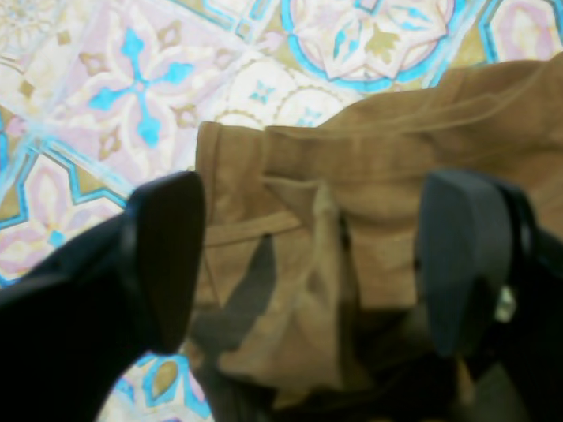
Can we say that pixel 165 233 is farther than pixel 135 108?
No

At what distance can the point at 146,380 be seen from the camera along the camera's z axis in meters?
0.22

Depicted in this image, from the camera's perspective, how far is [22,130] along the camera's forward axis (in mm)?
258

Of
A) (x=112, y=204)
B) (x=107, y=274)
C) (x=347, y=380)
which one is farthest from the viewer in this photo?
(x=112, y=204)

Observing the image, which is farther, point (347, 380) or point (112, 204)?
point (112, 204)

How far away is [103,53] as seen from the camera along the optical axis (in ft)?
0.82

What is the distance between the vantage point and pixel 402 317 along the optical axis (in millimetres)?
171

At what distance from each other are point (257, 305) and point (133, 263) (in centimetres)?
12.1

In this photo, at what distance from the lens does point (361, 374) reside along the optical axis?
6.71 inches

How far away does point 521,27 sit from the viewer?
0.616 ft

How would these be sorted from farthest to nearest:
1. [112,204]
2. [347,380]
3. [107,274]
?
[112,204] > [347,380] > [107,274]

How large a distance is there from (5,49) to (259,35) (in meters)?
0.15

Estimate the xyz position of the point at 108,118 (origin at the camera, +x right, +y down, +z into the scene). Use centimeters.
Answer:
(-9.2, -4.9, 24.3)

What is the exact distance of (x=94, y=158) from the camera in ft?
0.80

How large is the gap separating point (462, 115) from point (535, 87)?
0.03m

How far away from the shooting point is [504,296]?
0.241ft

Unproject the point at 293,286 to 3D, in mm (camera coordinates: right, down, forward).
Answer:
(6, 34, 191)

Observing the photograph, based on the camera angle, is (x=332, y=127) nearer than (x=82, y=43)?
Yes

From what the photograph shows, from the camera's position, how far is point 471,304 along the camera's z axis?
0.07 meters

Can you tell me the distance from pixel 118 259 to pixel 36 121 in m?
0.21

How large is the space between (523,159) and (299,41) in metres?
0.12

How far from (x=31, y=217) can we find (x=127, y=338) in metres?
0.20

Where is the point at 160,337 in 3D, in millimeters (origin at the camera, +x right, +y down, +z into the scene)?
(-23, 25, 86)
